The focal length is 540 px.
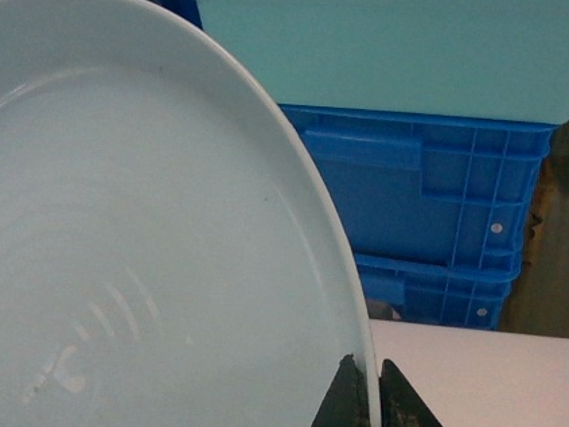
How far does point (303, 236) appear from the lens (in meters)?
0.104

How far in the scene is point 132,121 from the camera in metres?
0.131

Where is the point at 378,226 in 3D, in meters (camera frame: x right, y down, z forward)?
(0.094, 0.014, 0.537)

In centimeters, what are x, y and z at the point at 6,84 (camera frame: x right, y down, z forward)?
(-7.2, -3.3, 14.6)

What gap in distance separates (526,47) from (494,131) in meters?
0.071

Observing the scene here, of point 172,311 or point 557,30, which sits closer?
point 172,311

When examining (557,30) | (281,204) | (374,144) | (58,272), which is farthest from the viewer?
(374,144)

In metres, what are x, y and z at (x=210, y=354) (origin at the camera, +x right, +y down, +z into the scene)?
(-0.016, 0.031, 0.116)

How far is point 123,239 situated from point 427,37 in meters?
0.352

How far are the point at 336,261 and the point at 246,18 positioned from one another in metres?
0.397

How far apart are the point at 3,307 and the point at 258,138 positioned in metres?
0.087

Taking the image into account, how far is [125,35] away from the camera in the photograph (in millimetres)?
120

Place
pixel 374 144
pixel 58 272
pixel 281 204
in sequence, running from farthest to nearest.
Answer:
pixel 374 144 > pixel 58 272 > pixel 281 204

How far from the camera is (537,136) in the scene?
442 mm

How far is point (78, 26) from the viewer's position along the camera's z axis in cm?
12.6

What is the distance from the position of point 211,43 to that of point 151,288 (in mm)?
57

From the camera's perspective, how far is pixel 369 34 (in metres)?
0.428

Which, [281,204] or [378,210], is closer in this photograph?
[281,204]

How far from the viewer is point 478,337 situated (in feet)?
1.701

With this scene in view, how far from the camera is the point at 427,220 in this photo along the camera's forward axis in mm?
516

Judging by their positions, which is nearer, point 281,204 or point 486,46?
point 281,204

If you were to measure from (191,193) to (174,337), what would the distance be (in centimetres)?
3.2

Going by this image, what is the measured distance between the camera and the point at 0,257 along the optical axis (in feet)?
0.481
